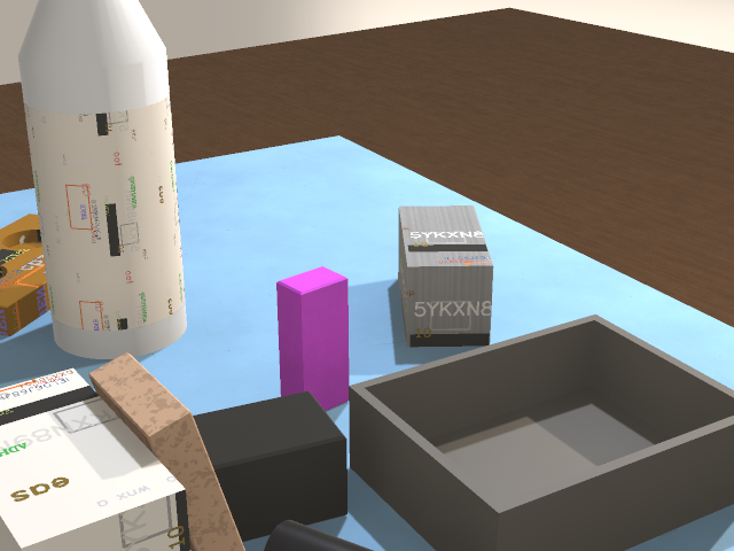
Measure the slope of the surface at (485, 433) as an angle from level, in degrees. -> roughly 0°
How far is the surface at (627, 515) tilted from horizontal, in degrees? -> roughly 90°
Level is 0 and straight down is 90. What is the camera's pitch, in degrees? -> roughly 24°
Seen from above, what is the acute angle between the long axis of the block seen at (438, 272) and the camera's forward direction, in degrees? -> roughly 1°
